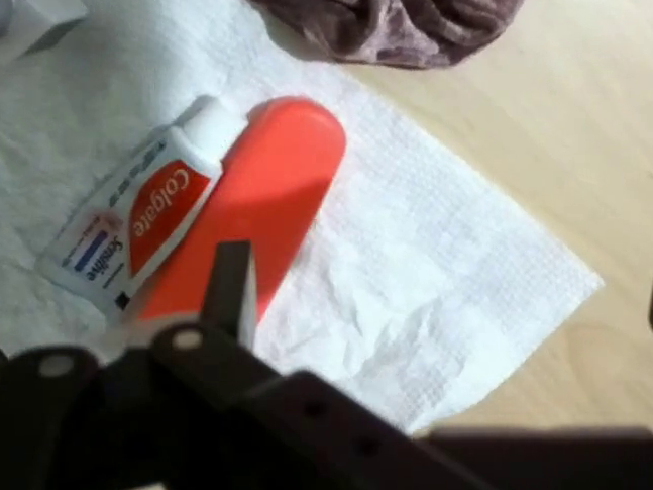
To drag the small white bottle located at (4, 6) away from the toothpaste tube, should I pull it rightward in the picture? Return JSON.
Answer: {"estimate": "no"}
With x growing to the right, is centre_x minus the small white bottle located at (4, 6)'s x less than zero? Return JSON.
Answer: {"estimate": "no"}
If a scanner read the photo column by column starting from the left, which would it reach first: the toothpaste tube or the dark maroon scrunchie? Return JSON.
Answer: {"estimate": "the toothpaste tube"}
